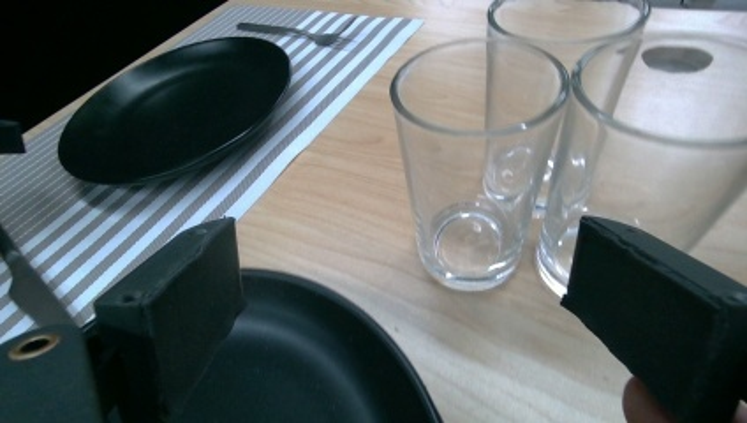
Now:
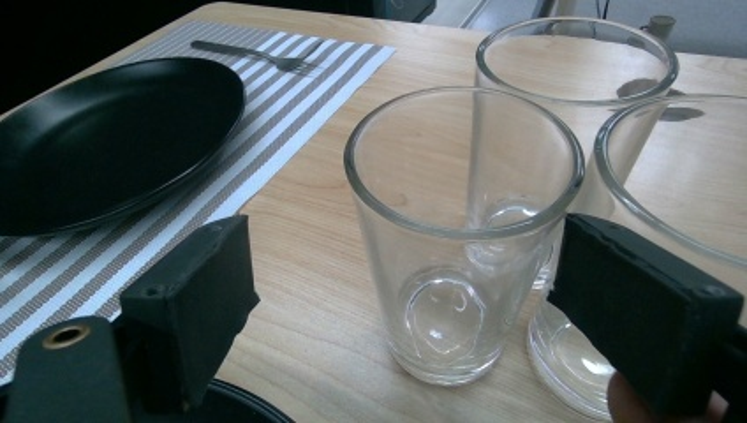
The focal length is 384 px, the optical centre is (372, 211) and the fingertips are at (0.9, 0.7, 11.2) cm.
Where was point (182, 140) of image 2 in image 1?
[238, 108]
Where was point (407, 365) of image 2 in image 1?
[438, 277]
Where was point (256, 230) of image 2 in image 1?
[305, 178]
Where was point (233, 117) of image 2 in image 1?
[281, 86]
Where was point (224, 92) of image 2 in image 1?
[272, 65]
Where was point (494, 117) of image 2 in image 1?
[503, 67]
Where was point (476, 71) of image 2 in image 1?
[488, 26]
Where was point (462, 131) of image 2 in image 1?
[480, 91]
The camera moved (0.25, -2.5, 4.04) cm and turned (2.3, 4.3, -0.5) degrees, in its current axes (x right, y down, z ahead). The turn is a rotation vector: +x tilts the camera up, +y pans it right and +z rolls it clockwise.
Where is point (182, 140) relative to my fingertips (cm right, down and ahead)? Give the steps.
In image 1: (238, 108)
Lens distortion: small
With the camera's turn undone = (238, 108) rotated by (-2.3, -4.3, 0.5) degrees = (207, 120)
Parallax in x = 207 − 182 = 25 px
Pixels from centre = 207 − 372 = -165 px
Depth = (focal length × move right − pixels from centre × move ahead) / parallax = (384 × 0.25 − (-165) × 4.04) / 25 = (96 − (-666.6)) / 25 = 762.6 / 25 = 30.5 cm
Right of the camera = (x − centre x) × depth / focal length = (182 − 372) × 30.5 / 384 = -15.1 cm
Down from the camera = (y − centre y) × depth / focal length = (140 − 211) × 30.5 / 384 = -5.6 cm
From the fingertips = (right, down, depth) − fingertips = (-15.1, -5.6, 30.5) − (0.9, 0.7, 11.2) = (-16.0, -6.3, 19.3) cm
Between the fingers? no
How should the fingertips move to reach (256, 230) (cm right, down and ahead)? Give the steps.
In image 1: (305, 178)
Lens distortion: small
With the camera's turn undone = (305, 178) rotated by (-2.3, -4.3, 0.5) degrees = (275, 192)
Parallax in y = 192 − 230 = -38 px
Pixels from centre = 192 − 211 = -19 px
Depth = (focal length × move down − pixels from centre × move ahead) / parallax = (384 × (-2.5) − (-19) × 4.04) / (-38) = (-960 − (-76.76)) / (-38) = -883.24 / (-38) = 23.2 cm
Right of the camera = (x − centre x) × depth / focal length = (256 − 372) × 23.2 / 384 = -7.0 cm
Down from the camera = (y − centre y) × depth / focal length = (230 − 211) × 23.2 / 384 = 1.1 cm
From the fingertips = (right, down, depth) − fingertips = (-7.0, 1.1, 23.2) − (0.9, 0.7, 11.2) = (-7.9, 0.4, 12.0) cm
Between the fingers? no
